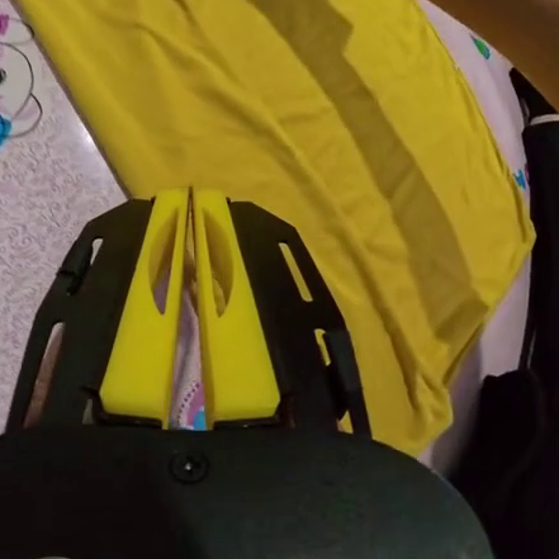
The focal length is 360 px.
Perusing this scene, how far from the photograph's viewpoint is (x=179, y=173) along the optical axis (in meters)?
0.186

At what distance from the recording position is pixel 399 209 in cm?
28.1

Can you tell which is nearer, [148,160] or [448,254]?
[148,160]

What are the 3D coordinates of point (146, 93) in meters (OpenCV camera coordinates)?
(-0.073, -0.105, 0.174)

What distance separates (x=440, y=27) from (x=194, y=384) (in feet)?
1.597

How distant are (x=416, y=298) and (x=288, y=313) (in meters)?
0.228

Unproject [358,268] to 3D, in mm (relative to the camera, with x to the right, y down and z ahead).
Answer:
(54, -7, 251)

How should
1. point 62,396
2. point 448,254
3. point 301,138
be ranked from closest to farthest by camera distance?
point 62,396 < point 301,138 < point 448,254

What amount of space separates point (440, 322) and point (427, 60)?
0.266 meters

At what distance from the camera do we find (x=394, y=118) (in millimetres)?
288

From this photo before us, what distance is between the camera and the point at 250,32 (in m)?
0.213

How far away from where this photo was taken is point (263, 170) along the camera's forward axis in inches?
8.42

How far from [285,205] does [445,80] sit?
0.281 meters

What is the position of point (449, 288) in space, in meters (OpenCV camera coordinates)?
(0.151, 0.013, 0.311)

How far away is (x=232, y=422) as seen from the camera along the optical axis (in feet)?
0.227

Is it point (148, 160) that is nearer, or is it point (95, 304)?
point (95, 304)

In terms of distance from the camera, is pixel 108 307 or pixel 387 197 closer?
pixel 108 307

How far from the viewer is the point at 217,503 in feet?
0.166

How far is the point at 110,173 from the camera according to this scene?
16.8cm

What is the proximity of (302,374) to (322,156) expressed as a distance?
0.641 ft

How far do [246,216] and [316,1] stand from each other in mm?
263

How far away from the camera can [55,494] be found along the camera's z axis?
4.4cm

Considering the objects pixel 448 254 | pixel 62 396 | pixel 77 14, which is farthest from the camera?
pixel 448 254
